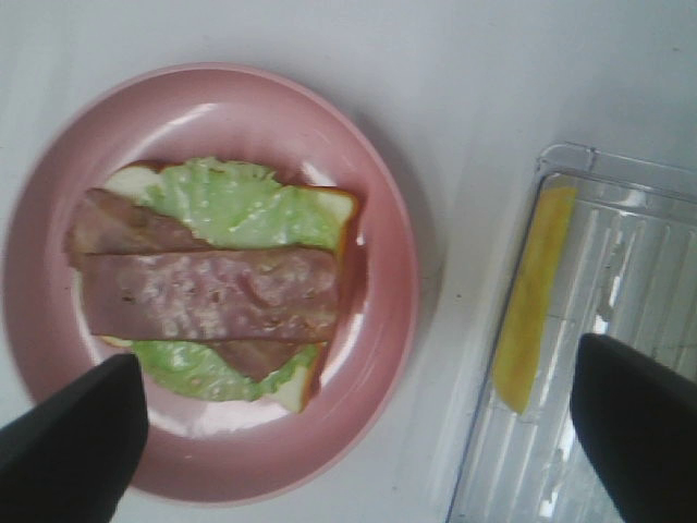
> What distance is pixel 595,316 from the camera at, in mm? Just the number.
263
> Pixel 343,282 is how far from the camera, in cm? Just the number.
25.8
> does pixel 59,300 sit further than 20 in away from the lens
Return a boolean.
False
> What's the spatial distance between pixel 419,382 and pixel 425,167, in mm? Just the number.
109
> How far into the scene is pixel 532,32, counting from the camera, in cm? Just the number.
26.2
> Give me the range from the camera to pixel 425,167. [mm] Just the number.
271
